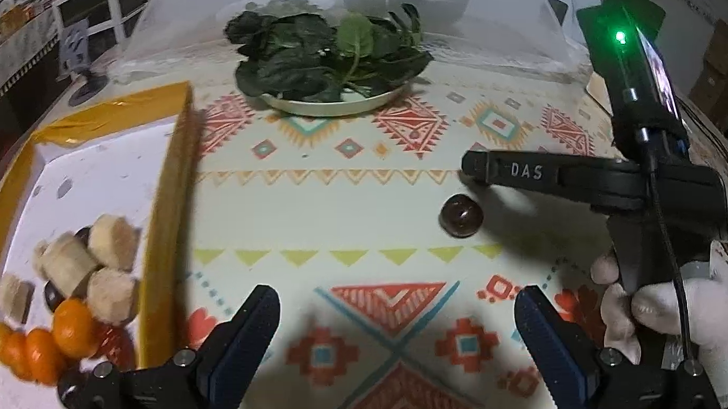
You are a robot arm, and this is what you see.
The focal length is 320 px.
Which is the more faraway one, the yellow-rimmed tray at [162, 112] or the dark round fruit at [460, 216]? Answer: yellow-rimmed tray
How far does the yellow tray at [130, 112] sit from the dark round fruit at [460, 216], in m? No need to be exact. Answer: 0.31
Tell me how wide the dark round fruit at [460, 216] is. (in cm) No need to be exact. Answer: 3
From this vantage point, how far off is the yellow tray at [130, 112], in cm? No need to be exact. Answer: 22
